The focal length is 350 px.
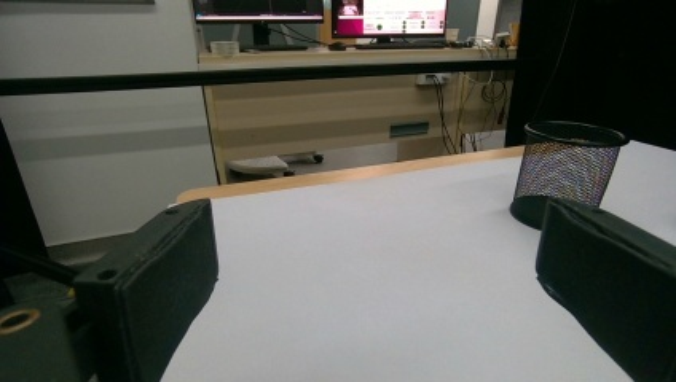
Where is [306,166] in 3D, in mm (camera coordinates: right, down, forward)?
(-207, -161, 2262)

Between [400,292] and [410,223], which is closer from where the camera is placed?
[400,292]

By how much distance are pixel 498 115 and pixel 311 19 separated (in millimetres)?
1075

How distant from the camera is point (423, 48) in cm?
171.7

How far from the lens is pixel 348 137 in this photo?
5.287 ft

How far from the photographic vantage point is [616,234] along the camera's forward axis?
0.07 metres

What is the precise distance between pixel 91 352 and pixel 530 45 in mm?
1692

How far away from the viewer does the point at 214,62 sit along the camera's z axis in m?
1.25

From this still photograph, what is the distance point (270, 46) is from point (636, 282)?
1759 millimetres

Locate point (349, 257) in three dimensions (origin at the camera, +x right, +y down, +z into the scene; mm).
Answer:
(10, 61, 320)

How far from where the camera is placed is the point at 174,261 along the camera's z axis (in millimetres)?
73

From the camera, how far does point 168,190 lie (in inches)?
54.74

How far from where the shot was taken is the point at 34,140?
118.2 cm

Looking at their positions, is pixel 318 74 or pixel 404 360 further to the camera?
pixel 318 74

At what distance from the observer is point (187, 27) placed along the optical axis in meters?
1.20

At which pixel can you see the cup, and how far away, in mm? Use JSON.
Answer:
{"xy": [568, 171], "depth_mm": 327}

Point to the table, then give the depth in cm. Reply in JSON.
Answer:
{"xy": [383, 239], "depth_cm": 34.6}

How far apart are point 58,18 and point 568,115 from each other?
191.1 centimetres
